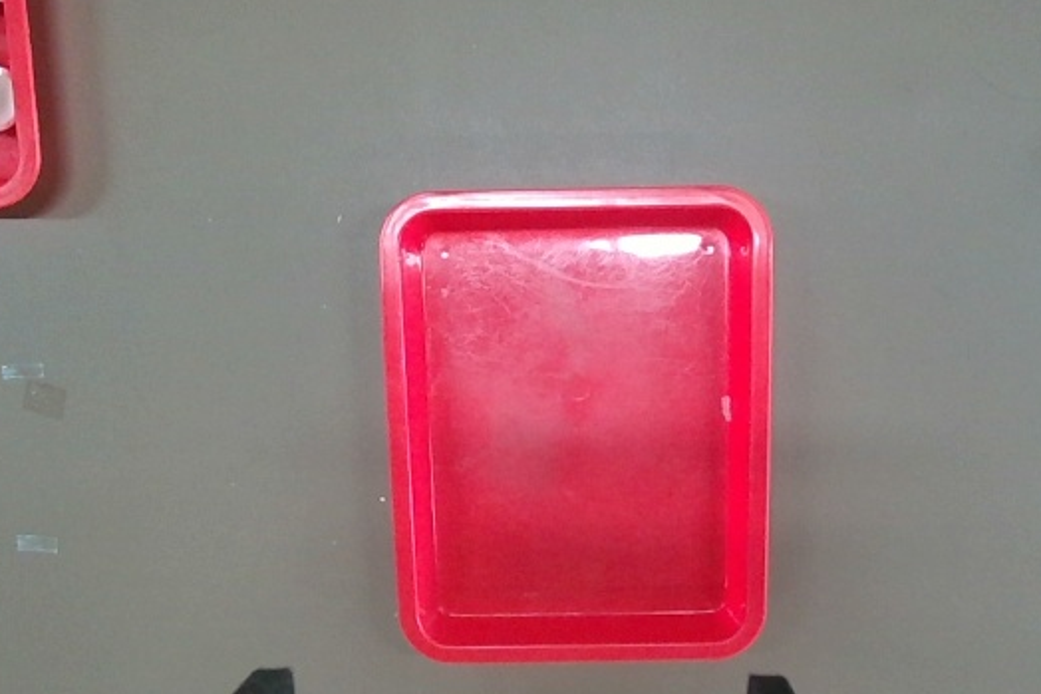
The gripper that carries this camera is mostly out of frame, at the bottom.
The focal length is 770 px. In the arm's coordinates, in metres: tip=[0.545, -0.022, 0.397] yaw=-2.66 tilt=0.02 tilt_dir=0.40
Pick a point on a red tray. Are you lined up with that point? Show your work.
Red tray: at (575, 430)
Going straight down, the gripper lands at: (569, 429)
Offset right in the image ≈ 0.005 m
Offset up in the image ≈ -0.001 m
Image right, in the arm's axes = (cos(yaw), sin(yaw)) = (cos(-2.66), sin(-2.66)) = (-0.886, -0.463)
Image up, in the arm's axes = (-sin(yaw), cos(yaw)) = (0.463, -0.886)
Move = offset right × image right + offset up × image up = 0.005 × (-0.886, -0.463) + (-0.001) × (0.463, -0.886) = (-0.005, -0.001) m
New position = tip + move = (0.545, -0.022) + (-0.005, -0.001) = (0.540, -0.023) m
Distance to move = √((-0.005)² + (-0.001)²) = 0.005 m
Lined up (within 0.02 m)? 0.005 < 0.02, so yes
